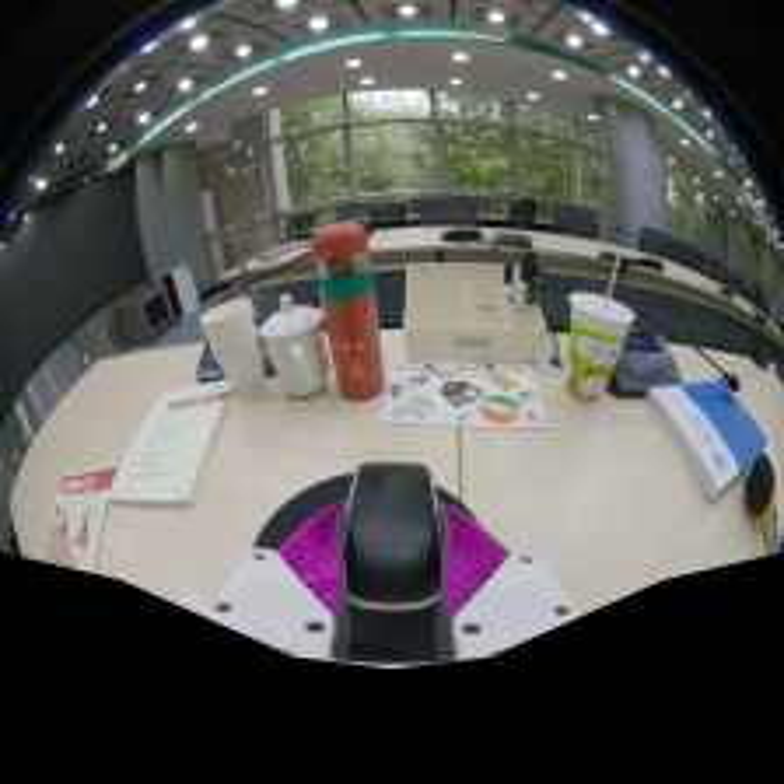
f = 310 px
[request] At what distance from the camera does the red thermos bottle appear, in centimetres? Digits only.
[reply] 30.3
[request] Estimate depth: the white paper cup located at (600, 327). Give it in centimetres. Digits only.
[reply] 28.5
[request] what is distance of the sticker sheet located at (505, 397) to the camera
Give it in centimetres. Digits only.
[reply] 39.2
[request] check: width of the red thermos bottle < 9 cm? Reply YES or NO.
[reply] YES.
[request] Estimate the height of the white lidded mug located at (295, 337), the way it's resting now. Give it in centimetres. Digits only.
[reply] 12.3
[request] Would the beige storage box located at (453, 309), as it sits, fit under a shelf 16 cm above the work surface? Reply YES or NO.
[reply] YES.
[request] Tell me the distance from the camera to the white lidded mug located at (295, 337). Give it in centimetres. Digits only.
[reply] 36.4
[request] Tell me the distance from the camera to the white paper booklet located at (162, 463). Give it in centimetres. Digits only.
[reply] 31.8
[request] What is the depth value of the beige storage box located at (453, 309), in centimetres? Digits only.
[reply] 47.2
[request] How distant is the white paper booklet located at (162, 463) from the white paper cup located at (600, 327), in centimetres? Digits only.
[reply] 57.5
